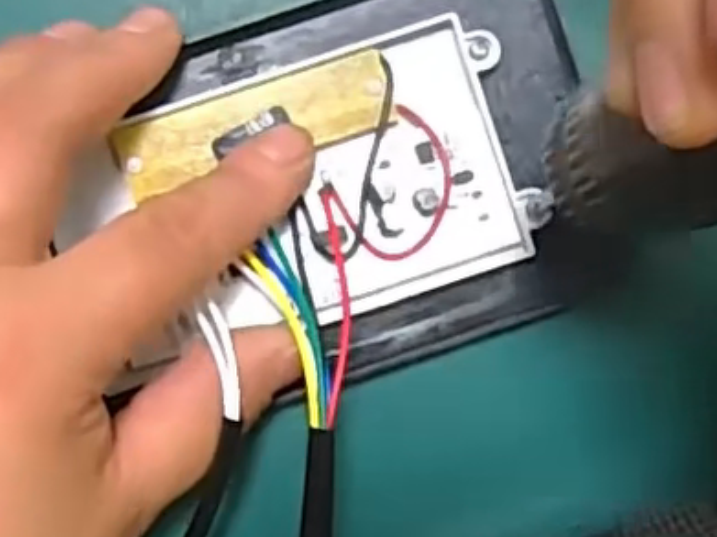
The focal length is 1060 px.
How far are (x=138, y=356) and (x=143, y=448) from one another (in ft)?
0.099

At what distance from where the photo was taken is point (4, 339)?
196 millimetres

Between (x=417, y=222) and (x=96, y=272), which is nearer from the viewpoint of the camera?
(x=96, y=272)

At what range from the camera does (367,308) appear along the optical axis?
0.828 ft

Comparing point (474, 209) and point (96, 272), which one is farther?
point (474, 209)

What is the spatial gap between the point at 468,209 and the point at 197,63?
0.074 metres

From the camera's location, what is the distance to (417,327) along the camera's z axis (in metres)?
0.258

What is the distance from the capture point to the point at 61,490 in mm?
202

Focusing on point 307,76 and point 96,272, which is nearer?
point 96,272

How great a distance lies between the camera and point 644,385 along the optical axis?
0.847ft

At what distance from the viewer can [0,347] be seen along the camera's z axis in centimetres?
19.6

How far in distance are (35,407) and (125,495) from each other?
33mm

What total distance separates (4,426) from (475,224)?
0.383 ft

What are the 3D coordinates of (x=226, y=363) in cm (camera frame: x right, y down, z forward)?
(-2.9, 2.1, 23.1)

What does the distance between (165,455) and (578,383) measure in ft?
0.327

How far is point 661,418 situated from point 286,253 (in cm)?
9.7

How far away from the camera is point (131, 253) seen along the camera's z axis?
212 millimetres

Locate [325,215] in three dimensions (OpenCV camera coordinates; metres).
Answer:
(-0.008, -0.013, 0.250)

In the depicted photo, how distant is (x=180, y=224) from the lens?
0.717ft

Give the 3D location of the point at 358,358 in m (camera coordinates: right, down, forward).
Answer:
(0.000, 0.021, 0.254)

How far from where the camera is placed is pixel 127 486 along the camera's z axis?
22.0 centimetres
